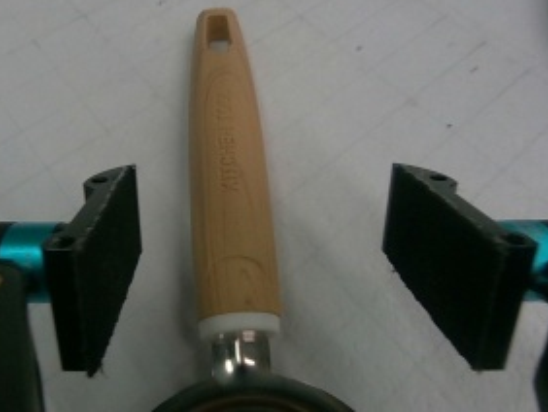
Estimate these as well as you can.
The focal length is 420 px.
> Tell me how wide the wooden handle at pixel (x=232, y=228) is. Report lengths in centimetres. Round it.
I'd put it at 2cm.
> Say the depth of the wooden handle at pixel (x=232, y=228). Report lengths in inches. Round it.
Its depth is about 4in.
